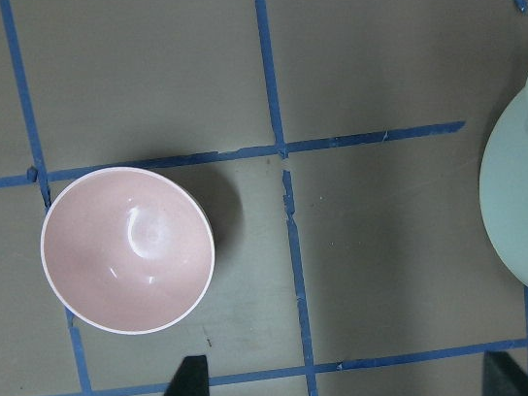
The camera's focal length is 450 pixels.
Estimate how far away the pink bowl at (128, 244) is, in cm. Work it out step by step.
Physical size ≈ 14.8 cm
Edges: (127, 168), (127, 333)
Apparent size = 333 - 168 = 165 px
Depth = focal length × physical size / apparent size = 450 × 14.8 / 165 = 40.4 cm
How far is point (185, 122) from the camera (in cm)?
44.0
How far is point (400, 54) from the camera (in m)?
0.436
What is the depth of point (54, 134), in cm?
43.8
